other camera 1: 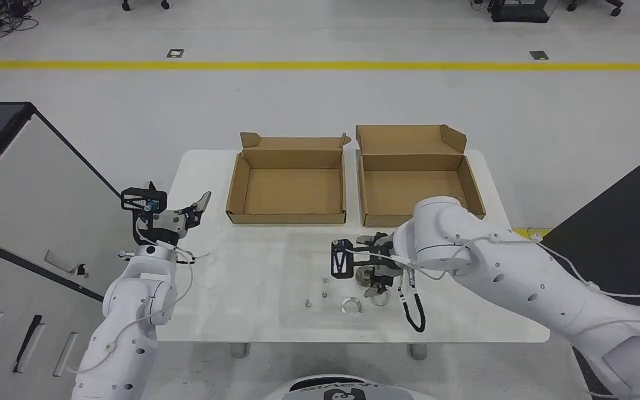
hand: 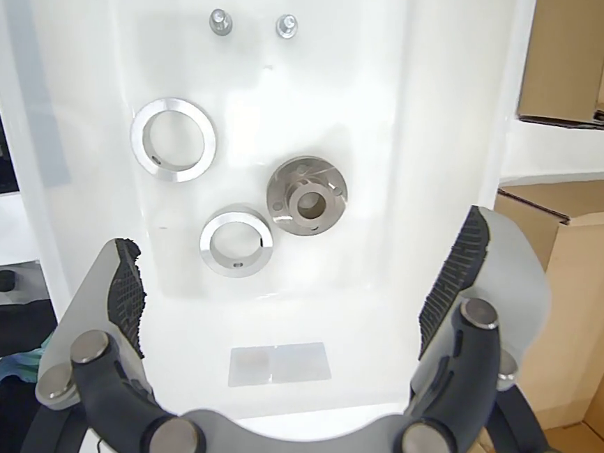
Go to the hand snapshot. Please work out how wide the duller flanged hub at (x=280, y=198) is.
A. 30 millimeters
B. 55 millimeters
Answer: B.
